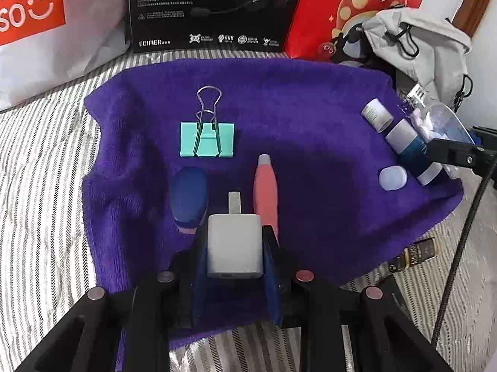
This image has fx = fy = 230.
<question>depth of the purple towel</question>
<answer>Roughly 224 millimetres</answer>
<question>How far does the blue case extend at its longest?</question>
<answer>Roughly 37 millimetres</answer>
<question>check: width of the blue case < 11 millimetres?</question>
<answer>Nope</answer>
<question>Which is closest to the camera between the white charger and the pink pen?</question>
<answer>The white charger</answer>
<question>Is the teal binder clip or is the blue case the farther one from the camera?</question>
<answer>The teal binder clip</answer>
